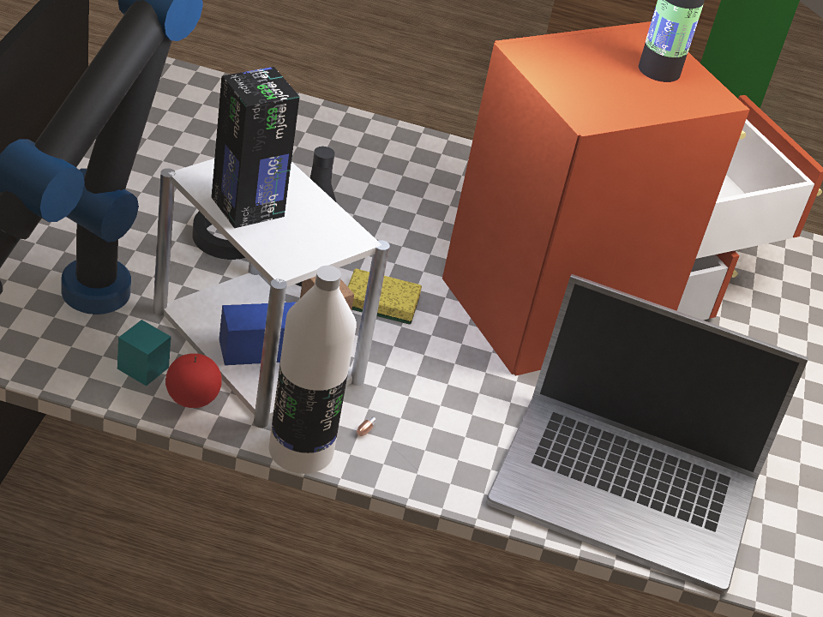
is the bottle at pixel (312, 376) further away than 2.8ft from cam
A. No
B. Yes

B

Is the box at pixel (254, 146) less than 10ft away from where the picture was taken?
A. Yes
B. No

A

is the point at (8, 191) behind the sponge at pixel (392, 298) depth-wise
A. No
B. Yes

A

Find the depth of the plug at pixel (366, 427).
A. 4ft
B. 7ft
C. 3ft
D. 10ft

B

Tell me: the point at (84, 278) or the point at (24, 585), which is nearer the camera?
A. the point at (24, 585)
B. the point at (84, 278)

B

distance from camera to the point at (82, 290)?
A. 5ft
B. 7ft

B

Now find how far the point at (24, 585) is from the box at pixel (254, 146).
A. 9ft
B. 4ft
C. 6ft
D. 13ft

B

